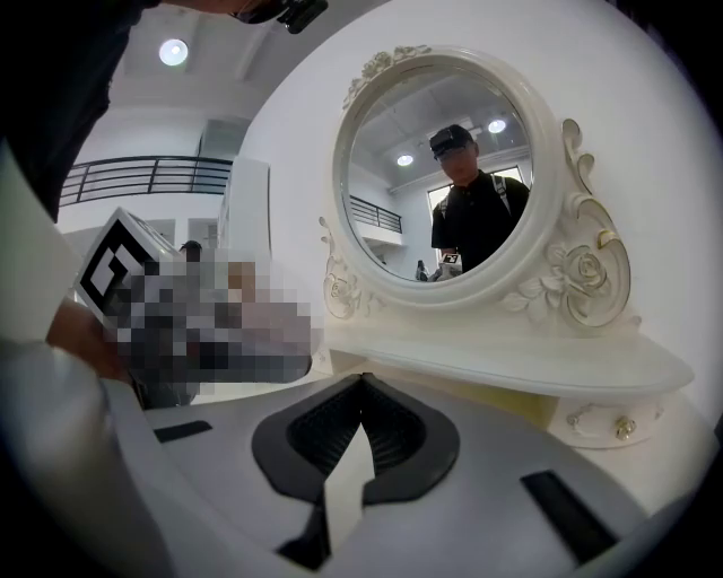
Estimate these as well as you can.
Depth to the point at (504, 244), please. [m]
0.206

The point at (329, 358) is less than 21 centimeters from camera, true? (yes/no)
No.

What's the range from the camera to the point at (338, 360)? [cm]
35.9

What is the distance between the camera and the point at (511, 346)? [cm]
19.7

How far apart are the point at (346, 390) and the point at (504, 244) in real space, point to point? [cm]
27.8

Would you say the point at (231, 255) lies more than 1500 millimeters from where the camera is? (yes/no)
No.

